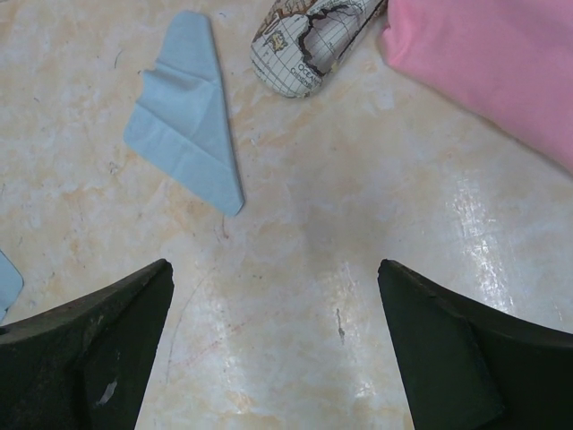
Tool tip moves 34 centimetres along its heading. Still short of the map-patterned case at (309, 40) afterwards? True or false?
False.
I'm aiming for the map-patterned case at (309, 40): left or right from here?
Right.
